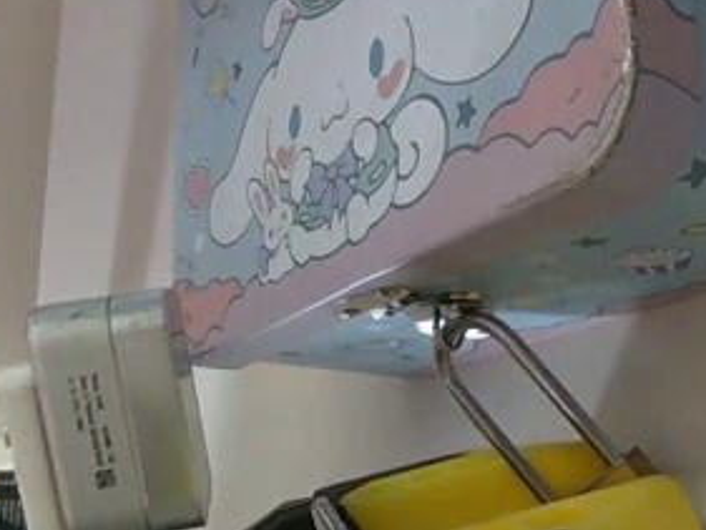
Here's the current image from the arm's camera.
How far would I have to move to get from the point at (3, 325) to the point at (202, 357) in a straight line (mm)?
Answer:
563 millimeters
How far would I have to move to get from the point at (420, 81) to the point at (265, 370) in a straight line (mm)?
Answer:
229 millimeters
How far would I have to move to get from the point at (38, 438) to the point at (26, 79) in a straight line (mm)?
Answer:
694 millimeters
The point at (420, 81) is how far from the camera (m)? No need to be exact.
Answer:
0.19 meters
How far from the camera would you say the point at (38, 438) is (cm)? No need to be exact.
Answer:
18 centimeters
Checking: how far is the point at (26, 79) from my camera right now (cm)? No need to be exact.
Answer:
82 centimeters
